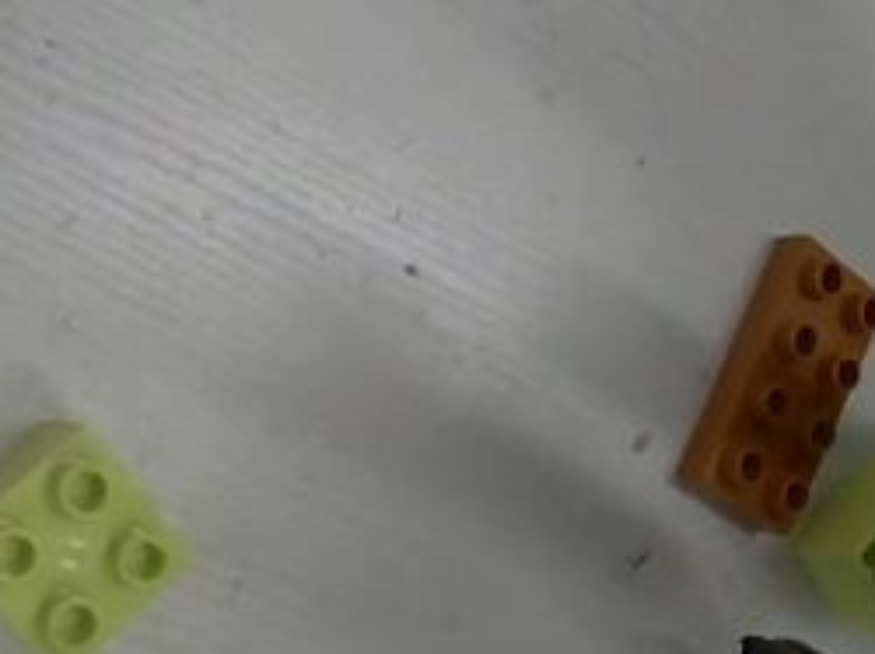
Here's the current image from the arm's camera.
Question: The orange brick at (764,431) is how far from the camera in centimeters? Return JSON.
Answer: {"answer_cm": 31.4}

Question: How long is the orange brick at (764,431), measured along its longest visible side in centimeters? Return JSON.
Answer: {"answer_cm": 6.4}

